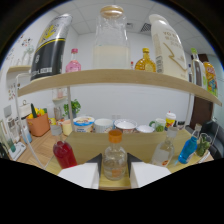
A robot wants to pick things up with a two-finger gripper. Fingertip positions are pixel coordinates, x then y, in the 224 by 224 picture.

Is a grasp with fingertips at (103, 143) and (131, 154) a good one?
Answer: Yes

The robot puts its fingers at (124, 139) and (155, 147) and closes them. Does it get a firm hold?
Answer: No

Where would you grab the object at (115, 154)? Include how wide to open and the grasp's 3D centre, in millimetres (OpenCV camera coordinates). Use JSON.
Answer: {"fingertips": [[99, 145], [130, 159]], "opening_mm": 53, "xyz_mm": [2, 56, 114]}

